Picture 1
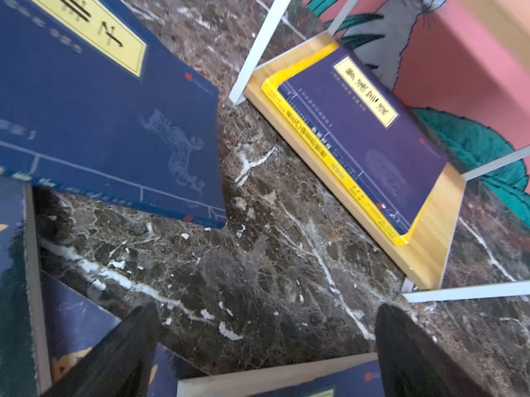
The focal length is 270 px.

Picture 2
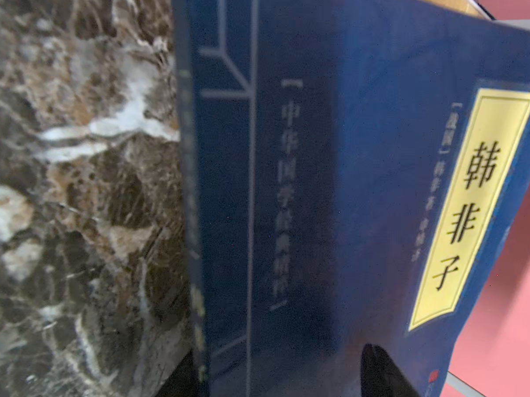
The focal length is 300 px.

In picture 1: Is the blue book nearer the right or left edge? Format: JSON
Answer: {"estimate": "left"}
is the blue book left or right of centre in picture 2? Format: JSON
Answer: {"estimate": "right"}
